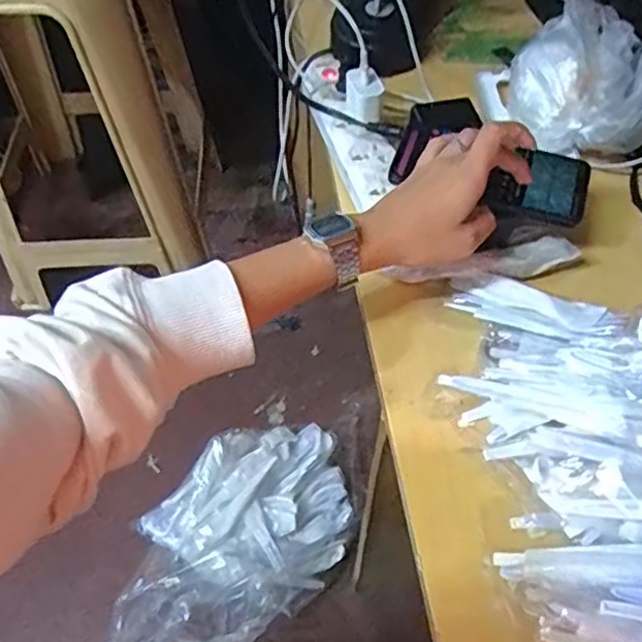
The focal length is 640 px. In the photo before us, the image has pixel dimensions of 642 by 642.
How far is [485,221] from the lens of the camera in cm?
46.8

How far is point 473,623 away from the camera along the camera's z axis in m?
0.375

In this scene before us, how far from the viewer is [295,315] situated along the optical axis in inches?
46.93

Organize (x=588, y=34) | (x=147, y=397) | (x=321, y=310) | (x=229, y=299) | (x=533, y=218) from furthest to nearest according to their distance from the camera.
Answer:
(x=321, y=310) > (x=588, y=34) > (x=533, y=218) > (x=229, y=299) > (x=147, y=397)

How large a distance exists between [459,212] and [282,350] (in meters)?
0.750

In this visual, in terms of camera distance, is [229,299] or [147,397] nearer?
[147,397]

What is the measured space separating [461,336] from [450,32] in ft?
1.425

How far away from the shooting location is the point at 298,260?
16.72 inches

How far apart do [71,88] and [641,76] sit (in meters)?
1.030

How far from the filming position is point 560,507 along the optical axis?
15.63 inches

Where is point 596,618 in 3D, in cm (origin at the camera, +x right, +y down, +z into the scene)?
(15.3, 16.6, 34.5)

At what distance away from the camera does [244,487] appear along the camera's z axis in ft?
3.112

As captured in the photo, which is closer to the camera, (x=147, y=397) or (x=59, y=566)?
(x=147, y=397)

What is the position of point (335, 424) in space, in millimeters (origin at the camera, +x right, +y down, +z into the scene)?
(25, 177, 1080)

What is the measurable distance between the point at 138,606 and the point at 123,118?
2.256ft

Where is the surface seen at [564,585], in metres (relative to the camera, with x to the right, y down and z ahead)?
(0.143, 0.156, 0.365)

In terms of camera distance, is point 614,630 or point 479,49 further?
point 479,49

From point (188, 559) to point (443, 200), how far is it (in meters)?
0.662

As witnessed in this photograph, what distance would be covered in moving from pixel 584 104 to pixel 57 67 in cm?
93.9

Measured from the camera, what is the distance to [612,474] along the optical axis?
1.256 feet

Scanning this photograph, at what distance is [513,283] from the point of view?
51.7 centimetres

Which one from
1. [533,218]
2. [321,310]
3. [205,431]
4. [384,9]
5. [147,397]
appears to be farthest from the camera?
[321,310]

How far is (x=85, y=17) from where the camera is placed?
854 mm
